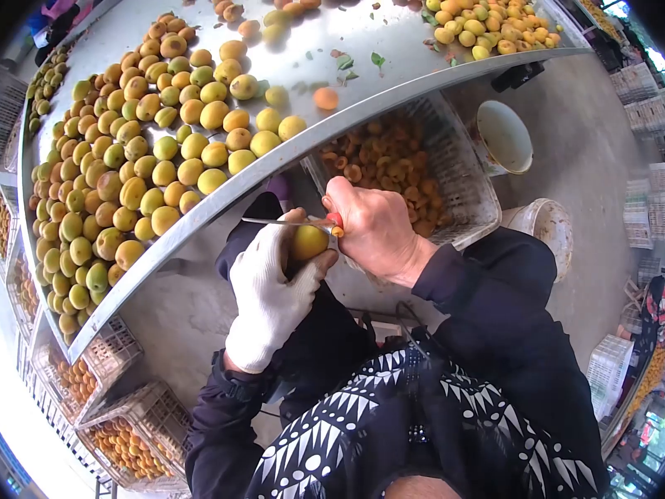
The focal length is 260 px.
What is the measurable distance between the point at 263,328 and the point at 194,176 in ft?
0.73

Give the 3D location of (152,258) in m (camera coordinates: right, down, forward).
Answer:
(-0.231, 0.007, 0.271)

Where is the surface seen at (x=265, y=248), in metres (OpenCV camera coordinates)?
(-0.056, -0.002, 0.210)

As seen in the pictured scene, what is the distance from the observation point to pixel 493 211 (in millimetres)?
511

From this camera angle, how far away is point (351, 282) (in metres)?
0.75

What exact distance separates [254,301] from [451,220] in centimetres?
66.4

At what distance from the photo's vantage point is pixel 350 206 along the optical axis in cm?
22.5

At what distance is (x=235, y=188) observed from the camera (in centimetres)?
27.9

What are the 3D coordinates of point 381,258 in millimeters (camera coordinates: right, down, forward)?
(47, 8, 240)

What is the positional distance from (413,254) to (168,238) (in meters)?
0.29

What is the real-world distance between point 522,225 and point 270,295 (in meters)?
0.69

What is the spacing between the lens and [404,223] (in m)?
0.25

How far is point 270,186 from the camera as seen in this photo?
2.310 ft

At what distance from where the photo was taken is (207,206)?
0.910ft

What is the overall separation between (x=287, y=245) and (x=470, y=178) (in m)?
0.52

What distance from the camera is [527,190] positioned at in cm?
72.1

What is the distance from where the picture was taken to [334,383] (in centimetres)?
39.4

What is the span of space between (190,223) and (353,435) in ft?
0.95
